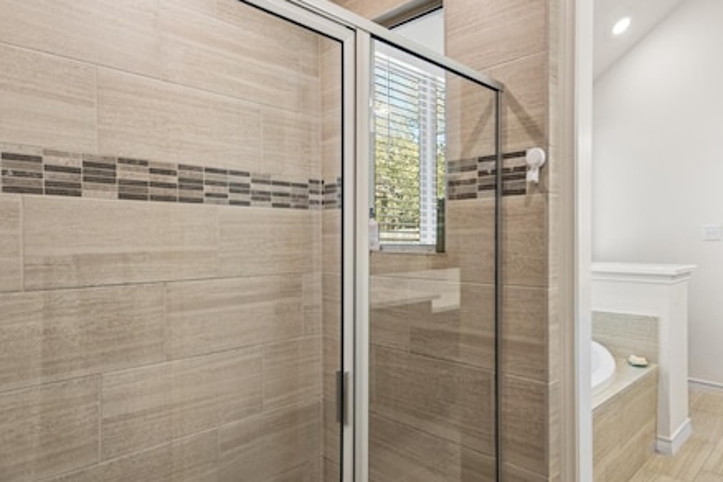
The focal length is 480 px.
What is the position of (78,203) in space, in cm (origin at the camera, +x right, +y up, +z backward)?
(-62, 8, -115)

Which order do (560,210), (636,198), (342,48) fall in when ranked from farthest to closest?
(636,198), (560,210), (342,48)

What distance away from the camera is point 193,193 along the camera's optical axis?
1.22m

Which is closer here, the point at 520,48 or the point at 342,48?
the point at 342,48

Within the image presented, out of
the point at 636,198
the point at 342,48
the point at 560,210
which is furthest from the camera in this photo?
the point at 636,198

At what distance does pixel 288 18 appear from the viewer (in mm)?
1020

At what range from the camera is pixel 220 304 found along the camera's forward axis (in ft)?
4.03

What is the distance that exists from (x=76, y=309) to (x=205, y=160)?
1.43 ft

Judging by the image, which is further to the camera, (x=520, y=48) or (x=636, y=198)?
(x=636, y=198)

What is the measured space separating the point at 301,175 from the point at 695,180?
11.6 ft

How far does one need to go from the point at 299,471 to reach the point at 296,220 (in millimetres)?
601

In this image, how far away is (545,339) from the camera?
1263 mm

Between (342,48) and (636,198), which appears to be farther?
(636,198)

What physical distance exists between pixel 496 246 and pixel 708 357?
309 cm

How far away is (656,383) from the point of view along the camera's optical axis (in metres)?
2.42

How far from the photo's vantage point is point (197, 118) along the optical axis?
4.08 ft

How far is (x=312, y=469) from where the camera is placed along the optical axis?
3.76 ft

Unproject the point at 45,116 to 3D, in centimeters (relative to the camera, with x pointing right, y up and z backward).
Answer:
(-66, 27, -112)

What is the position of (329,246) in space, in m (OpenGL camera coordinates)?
(-0.07, -0.01, -1.11)

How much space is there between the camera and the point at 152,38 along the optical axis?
3.77 feet

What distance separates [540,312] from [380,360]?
48 centimetres

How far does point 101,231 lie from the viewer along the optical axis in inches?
45.8

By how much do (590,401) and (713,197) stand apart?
290cm
